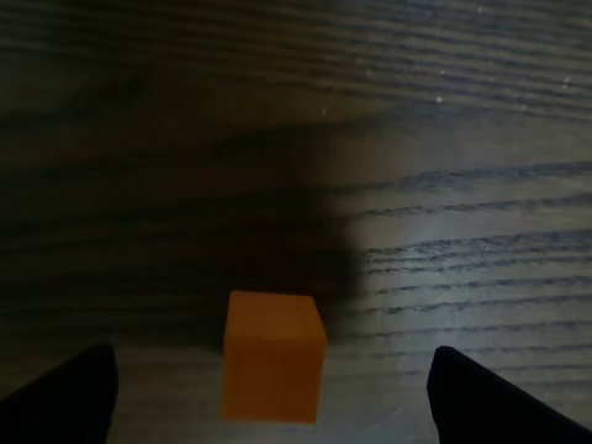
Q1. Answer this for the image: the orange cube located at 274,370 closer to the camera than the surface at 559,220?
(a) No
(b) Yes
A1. b

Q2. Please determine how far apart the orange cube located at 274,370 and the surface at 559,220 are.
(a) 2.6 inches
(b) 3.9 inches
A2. b

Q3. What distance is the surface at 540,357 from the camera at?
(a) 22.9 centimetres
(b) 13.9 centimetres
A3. b

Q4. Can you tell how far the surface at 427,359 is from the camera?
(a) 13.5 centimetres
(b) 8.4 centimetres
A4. a

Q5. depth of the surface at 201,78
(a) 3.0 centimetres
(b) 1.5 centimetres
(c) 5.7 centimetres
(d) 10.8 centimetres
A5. d

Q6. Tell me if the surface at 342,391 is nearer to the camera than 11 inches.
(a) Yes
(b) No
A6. a

